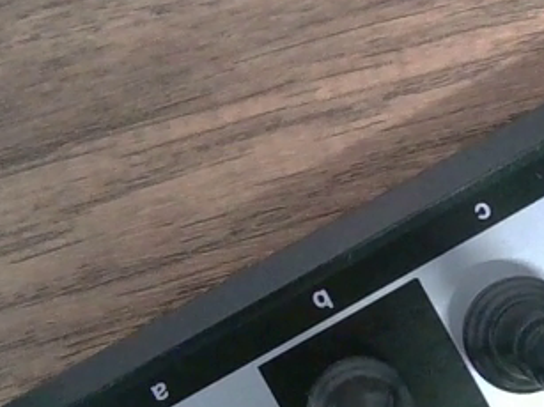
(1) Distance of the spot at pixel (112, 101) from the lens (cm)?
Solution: about 14.3 cm
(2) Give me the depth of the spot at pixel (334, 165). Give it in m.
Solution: about 0.137 m
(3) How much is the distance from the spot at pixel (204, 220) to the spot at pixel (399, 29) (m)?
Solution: about 0.054 m
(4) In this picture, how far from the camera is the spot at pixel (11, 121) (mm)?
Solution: about 144 mm
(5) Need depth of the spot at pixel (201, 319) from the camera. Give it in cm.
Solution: about 12.1 cm
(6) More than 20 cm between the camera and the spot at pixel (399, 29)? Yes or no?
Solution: no
